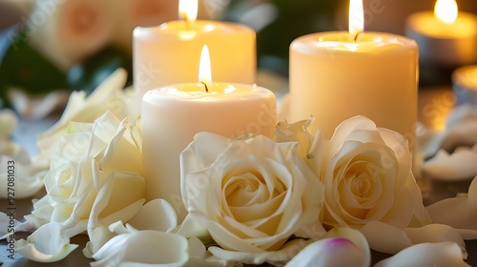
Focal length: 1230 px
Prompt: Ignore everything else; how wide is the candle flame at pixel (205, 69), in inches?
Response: approximately 0.3 inches

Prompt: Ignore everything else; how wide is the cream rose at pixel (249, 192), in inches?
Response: approximately 2.7 inches

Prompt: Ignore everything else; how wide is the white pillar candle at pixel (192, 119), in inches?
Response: approximately 2.7 inches

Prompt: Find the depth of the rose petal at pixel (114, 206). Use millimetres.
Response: approximately 659 millimetres

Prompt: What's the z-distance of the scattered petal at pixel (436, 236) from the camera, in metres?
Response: approximately 0.631 metres

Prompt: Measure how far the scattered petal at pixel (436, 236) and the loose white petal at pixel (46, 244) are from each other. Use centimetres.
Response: approximately 20.3 centimetres

